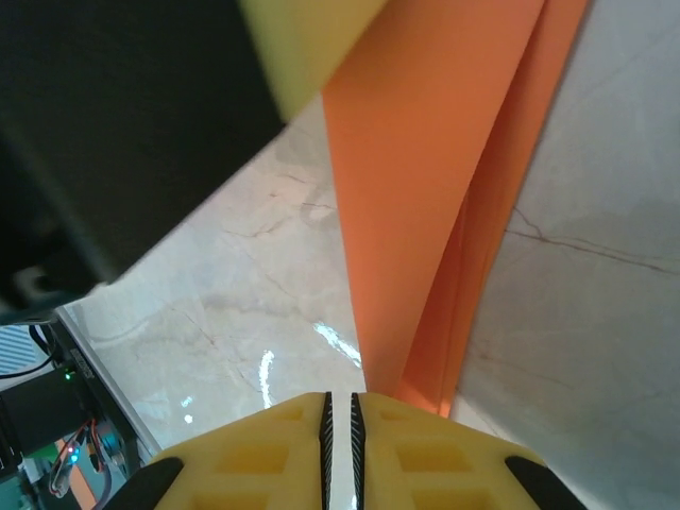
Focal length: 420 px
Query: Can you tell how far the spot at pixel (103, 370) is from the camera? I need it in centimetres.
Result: 36.4 cm
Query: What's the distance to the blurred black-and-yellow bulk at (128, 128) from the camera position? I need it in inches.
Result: 2.0 in
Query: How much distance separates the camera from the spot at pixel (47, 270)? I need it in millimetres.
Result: 62 mm
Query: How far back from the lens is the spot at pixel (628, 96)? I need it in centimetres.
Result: 6.0 cm
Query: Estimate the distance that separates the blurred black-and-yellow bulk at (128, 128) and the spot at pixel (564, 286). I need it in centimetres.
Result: 7.3 cm
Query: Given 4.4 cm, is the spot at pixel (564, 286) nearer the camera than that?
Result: Nope
